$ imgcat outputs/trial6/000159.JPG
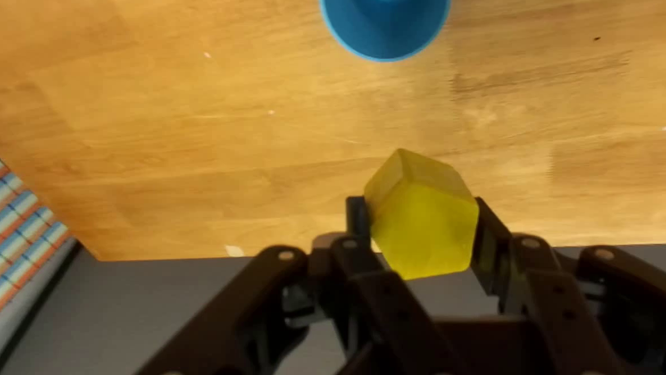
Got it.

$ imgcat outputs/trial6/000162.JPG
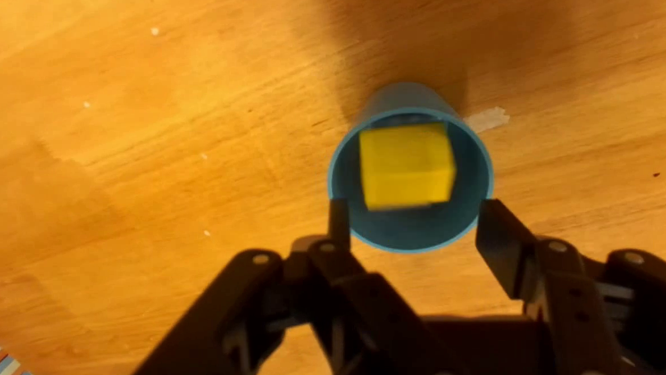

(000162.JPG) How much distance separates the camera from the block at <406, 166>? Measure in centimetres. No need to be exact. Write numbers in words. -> twenty centimetres
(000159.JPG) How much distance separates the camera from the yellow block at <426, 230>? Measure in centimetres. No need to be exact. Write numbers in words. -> fourteen centimetres
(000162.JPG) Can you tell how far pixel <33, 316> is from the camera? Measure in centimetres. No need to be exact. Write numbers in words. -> forty-nine centimetres
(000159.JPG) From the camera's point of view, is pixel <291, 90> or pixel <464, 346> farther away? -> pixel <291, 90>
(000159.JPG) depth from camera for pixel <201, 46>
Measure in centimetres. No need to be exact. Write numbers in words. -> forty centimetres
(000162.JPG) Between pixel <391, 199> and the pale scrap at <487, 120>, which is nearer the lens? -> pixel <391, 199>
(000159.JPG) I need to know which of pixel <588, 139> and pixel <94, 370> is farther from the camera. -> pixel <94, 370>
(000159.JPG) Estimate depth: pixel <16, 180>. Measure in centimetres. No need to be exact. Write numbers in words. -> eighty-four centimetres
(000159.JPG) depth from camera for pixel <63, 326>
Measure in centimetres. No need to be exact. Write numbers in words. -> eighty-six centimetres
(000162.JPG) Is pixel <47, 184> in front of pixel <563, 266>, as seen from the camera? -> no
